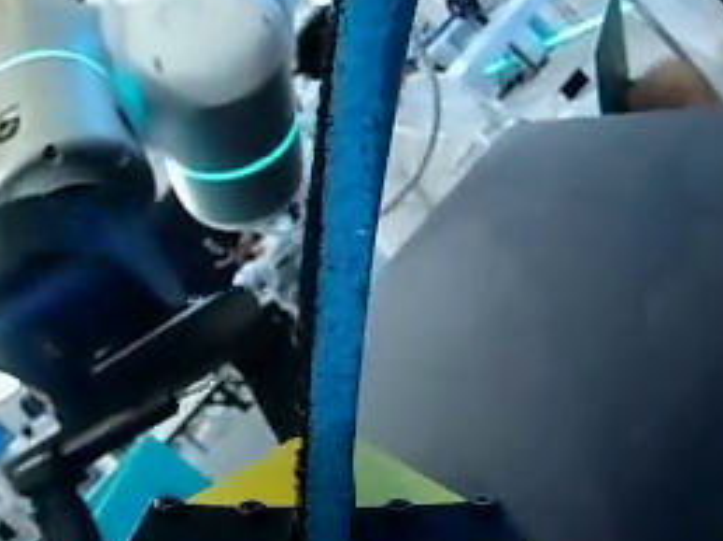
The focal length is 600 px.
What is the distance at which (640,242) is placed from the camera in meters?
0.378

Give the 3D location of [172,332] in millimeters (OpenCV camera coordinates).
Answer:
(-69, 24, 210)

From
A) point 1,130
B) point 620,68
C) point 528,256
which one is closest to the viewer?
point 1,130

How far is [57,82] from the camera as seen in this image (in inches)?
9.89

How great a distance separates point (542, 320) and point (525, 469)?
0.138 metres

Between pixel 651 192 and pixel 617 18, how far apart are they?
2.591 feet

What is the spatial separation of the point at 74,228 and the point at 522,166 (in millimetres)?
646

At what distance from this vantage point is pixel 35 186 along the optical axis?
0.739ft

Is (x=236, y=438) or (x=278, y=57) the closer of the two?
(x=278, y=57)

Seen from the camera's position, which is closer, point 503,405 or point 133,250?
point 133,250

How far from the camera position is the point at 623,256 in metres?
0.384

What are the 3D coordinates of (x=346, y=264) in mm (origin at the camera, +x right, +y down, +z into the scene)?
(-2, -1, 63)

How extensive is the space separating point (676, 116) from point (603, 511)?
13.69 inches

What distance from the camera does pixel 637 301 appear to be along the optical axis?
0.337m

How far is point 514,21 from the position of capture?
2025 millimetres

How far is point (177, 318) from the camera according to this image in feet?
0.703

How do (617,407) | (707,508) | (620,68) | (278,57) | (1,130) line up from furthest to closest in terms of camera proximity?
1. (620,68)
2. (278,57)
3. (617,407)
4. (1,130)
5. (707,508)

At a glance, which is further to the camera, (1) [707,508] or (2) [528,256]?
(2) [528,256]

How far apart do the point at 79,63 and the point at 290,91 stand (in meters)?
0.132

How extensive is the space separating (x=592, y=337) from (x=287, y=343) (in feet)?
0.729

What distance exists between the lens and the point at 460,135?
4.538 ft

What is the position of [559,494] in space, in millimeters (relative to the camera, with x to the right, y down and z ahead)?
(101, 115, 276)

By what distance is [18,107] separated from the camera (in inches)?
9.31
